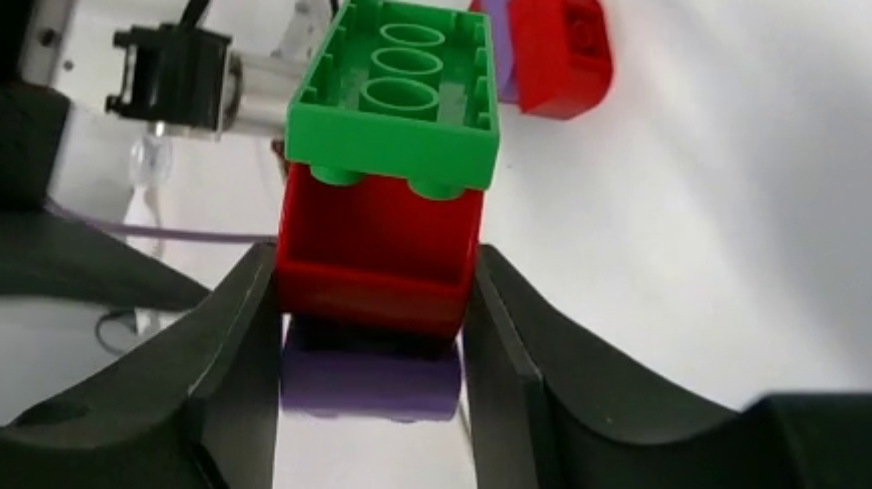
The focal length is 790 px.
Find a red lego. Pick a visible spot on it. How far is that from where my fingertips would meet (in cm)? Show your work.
Where the fingertips would meet: at (374, 260), depth ≈ 14.9 cm
Red lego: at (556, 25), depth ≈ 37.9 cm
Ahead = object depth − fingertip depth = 37.9 − 14.9 = 23.0 cm
Right of the fingertips ≈ 8.3 cm
Down from the fingertips ≈ -8.0 cm
Distance = √(ahead² + right² + down²) = √(23.0² + 8.3² + (-8.0)²) = 25.7 cm
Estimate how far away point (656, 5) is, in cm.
36.7
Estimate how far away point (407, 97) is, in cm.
13.1
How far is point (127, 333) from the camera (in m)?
1.47
